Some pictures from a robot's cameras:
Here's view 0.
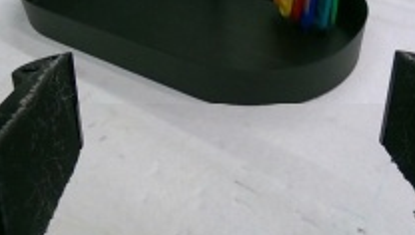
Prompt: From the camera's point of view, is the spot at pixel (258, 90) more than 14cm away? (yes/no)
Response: Yes.

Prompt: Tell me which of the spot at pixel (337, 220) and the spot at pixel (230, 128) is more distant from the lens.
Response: The spot at pixel (230, 128).

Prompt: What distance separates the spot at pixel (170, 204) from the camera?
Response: 22.3cm.

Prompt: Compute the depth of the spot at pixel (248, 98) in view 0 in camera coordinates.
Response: 26.7cm.

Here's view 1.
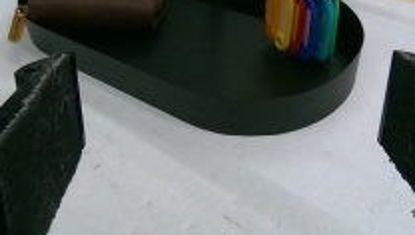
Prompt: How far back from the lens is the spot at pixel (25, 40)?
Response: 36.7cm.

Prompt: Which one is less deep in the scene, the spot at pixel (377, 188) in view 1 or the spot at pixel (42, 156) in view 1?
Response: The spot at pixel (42, 156) in view 1.

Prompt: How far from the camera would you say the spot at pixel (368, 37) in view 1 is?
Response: 33.8cm.

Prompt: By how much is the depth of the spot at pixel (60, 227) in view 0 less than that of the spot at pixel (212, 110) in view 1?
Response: 4.5cm.

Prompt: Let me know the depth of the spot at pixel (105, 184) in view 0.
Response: 23.4cm.

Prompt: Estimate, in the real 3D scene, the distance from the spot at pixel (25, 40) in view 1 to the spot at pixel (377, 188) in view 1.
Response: 30.0cm.

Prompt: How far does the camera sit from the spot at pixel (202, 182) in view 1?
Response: 24.5cm.

